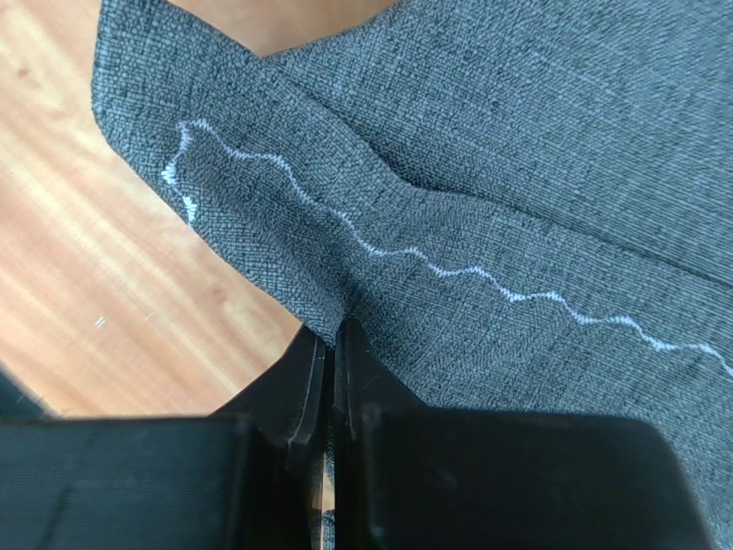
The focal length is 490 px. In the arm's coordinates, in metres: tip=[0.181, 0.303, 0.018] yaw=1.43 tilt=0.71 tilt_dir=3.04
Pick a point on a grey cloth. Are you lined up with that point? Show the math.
Grey cloth: at (534, 172)
Going straight down, the gripper lands at: (327, 326)
Error right in the picture ≈ 0.059 m
Error up in the picture ≈ 0.047 m
Picture right, in the arm's axes = (cos(yaw), sin(yaw)) = (cos(1.43), sin(1.43)) = (0.140, 0.990)
Picture up, in the arm's axes = (-sin(yaw), cos(yaw)) = (-0.990, 0.140)
Move = error right * picture right + error up * picture up = 0.059 * (0.140, 0.990) + 0.047 * (-0.990, 0.140) = (-0.038, 0.065) m
Target = tip + move = (0.181, 0.303) + (-0.038, 0.065) = (0.143, 0.368) m
Distance to move = sqrt((-0.038)^2 + 0.065^2) = 0.075 m
Lined up (within 0.02 m)? 0.075 >= 0.02, so no
